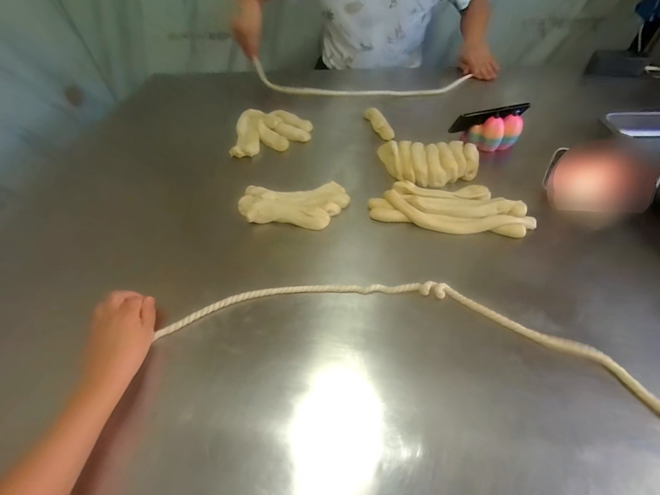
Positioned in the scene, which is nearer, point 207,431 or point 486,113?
point 207,431

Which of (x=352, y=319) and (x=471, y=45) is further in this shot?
(x=471, y=45)

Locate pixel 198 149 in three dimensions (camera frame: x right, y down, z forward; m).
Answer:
(-0.440, -0.327, 1.042)

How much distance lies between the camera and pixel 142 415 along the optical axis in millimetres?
376

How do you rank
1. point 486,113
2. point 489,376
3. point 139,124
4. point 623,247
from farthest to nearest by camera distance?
point 139,124, point 486,113, point 623,247, point 489,376

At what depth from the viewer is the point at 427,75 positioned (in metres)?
1.418

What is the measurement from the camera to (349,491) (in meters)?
0.326

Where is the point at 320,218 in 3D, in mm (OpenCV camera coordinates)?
(-17, -54, 572)

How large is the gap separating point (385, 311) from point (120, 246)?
820 mm

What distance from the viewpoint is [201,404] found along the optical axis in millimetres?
385

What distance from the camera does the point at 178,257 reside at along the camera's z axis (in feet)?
3.378

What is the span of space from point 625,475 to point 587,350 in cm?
12.7

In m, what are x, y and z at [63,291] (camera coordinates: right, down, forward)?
(-0.634, 0.105, 0.738)

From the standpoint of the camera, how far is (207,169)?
3.513 ft

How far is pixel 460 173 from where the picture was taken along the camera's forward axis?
630 millimetres

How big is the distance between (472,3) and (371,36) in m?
0.363

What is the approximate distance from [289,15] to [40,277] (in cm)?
132.0

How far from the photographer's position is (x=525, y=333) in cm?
40.8

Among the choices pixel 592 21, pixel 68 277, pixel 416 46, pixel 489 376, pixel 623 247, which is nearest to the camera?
pixel 489 376

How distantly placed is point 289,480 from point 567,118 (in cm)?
132.6

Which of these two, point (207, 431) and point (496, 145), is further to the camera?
point (496, 145)

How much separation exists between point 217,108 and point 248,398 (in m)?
1.076

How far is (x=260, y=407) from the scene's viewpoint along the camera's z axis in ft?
1.256
